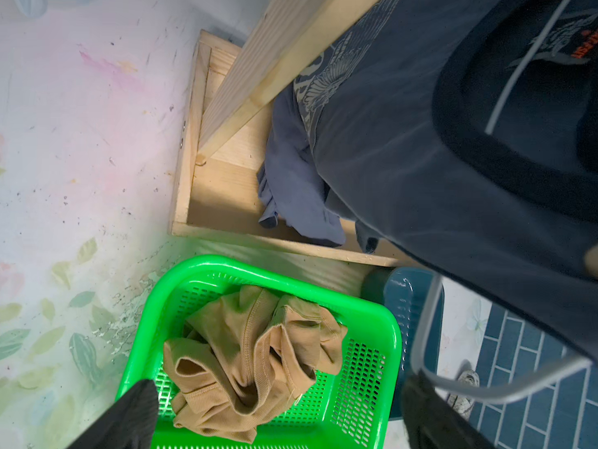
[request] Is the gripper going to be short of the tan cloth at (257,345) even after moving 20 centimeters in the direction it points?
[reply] no
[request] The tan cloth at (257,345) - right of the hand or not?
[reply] no
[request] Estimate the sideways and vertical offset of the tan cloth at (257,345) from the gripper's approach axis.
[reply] left by 2.2 centimeters, down by 17.0 centimeters
